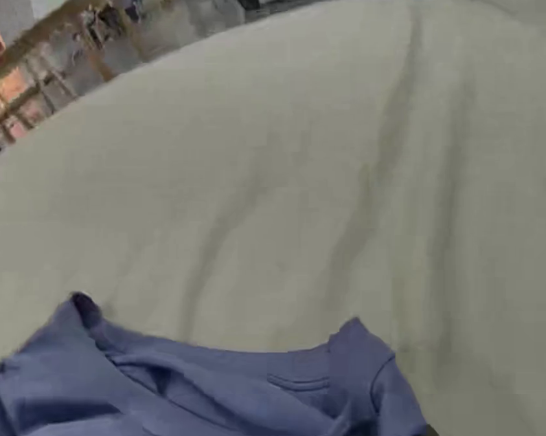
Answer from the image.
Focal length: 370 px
Question: Camera-wise, point (411,257) or point (195,242), which is closer?
Answer: Point (411,257) is in front.

Question: Estimate how far from the lens point (537,102) is. Give it in m. Roughly is fine.
Answer: 0.23 m.

Question: Of the two, point (304,1) and point (210,268), which is closest to the camera?
Answer: Should be point (210,268).

Question: Estimate the true distance between point (304,1) and point (304,347). Give it in m. Roughly is fine.
Answer: Best guess: 3.38 m.

Question: distance from point (195,242) to point (537,102) (m)? Roughly is fine.
Answer: Around 0.28 m, point to point.

Question: depth from camera for point (188,88)
Give it in m. Roughly is fine.
Answer: Point (188,88) sits about 0.50 m away.

Question: Please estimate how far point (210,268) lies from point (411,257). Give it in m. Roughly is fine.
Answer: approx 0.12 m

